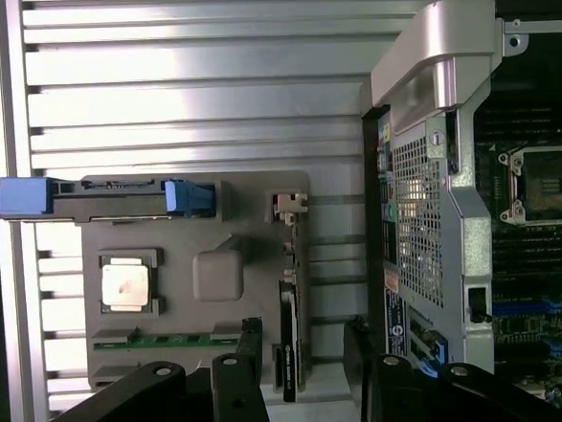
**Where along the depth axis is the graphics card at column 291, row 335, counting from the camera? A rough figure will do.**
About 29 cm.

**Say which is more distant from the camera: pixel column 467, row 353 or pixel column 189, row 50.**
Pixel column 189, row 50.

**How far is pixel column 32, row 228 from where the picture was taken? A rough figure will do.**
About 37 cm.

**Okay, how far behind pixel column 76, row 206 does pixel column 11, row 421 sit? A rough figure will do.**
About 16 cm.

